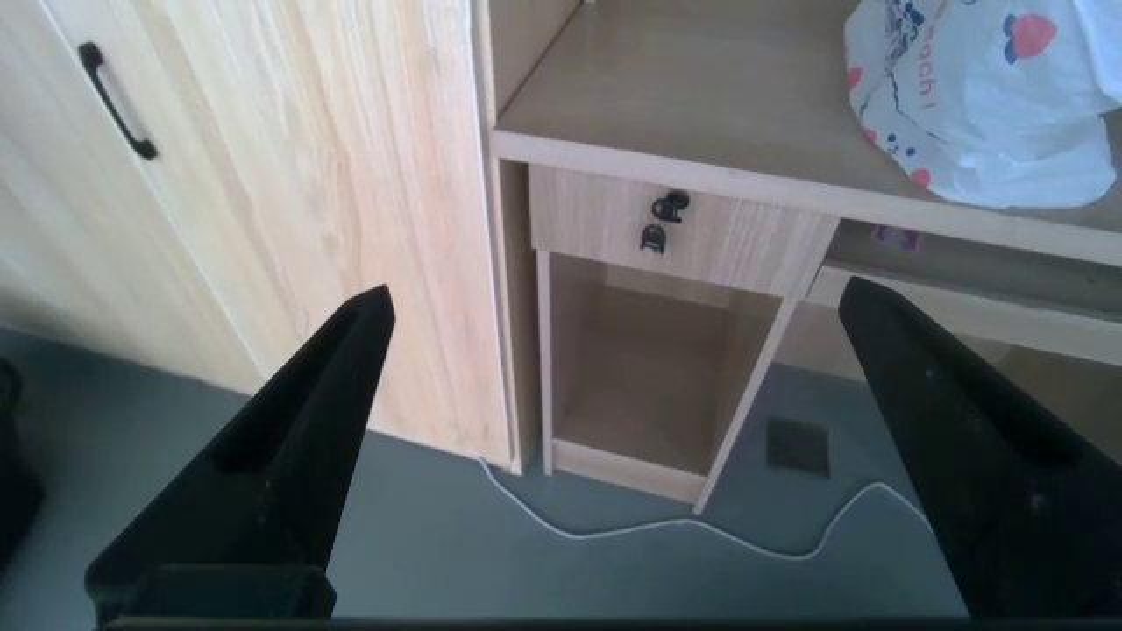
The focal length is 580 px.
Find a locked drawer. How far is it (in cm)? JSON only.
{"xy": [742, 244], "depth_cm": 53.7}
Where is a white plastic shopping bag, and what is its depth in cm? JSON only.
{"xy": [987, 76], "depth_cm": 37.9}
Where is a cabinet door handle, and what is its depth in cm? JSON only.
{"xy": [92, 55], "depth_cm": 54.4}
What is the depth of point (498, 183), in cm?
55.2
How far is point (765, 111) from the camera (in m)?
0.53
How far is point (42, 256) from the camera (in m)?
0.85
